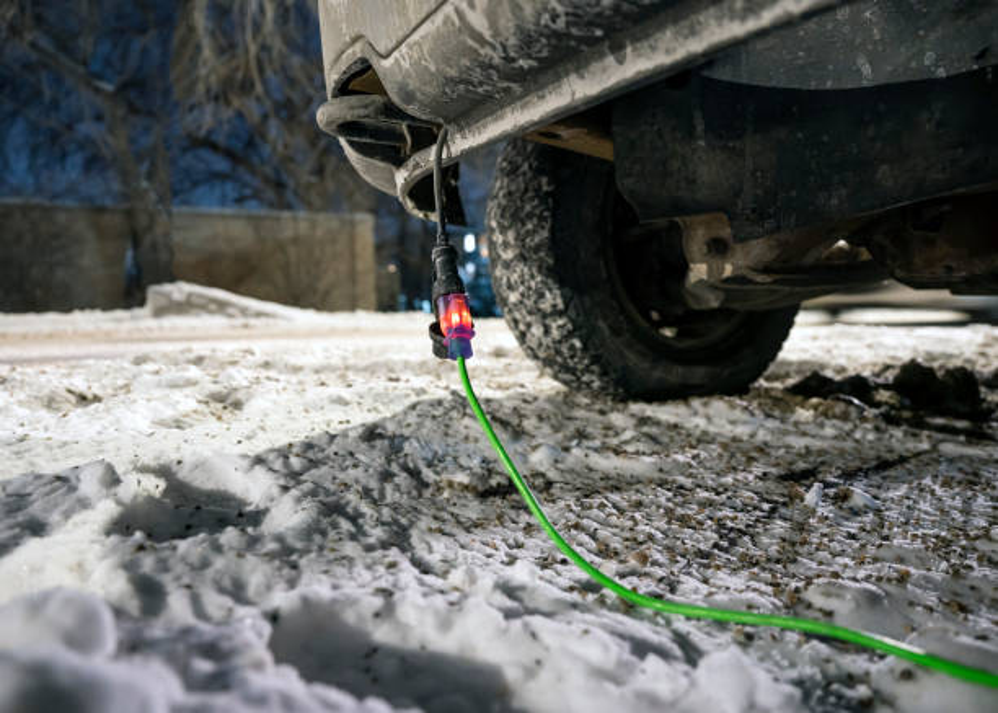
Operator: I'm wondering whether the glowing orange plug at (455,323) is less wide than 3 in. Return a boolean.
Robot: true
Operator: Guess the length of the glowing orange plug at (455,323). A rough figure will do.
Robot: 3 in
Operator: How far apart are the glowing orange plug at (455,323) and the engine block heater cord at (439,185) in real space, point to point? A rough figure will do.
Robot: 7 in
Operator: How far away from the viewer does the glowing orange plug at (455,323) sit? A rough figure will do.
Robot: 31 in
